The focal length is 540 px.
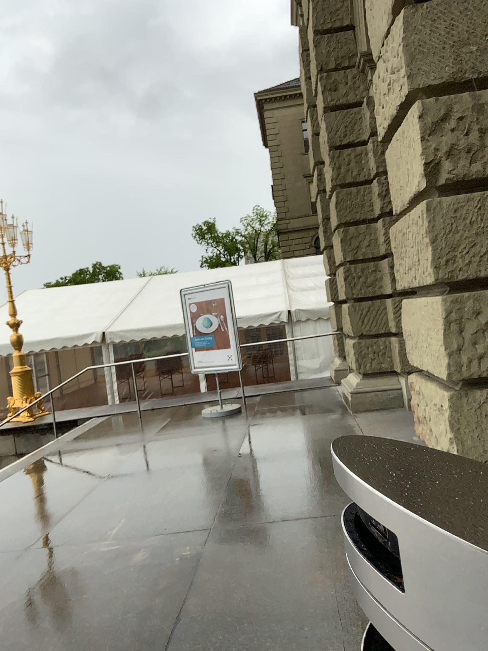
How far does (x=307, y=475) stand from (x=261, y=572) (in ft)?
5.31

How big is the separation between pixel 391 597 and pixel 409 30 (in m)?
2.98

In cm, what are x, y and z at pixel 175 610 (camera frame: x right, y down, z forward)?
(-36, 149, 283)

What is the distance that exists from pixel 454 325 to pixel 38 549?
329 cm

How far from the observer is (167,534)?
385 cm

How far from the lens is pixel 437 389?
2.88 m

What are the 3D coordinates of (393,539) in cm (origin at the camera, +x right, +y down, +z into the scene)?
(20, 29, 73)

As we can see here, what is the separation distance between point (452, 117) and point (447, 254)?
694 millimetres

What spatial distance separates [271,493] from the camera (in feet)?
14.3

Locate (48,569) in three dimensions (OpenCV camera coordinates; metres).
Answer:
(-1.28, 1.60, 3.55)

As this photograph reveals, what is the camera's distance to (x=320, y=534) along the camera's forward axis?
3502 millimetres

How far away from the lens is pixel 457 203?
9.08ft

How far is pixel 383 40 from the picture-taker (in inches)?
129

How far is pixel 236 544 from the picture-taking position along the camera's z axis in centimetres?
352

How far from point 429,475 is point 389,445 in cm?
13

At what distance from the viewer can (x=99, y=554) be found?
366 centimetres

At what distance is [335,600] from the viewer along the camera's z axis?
106 inches
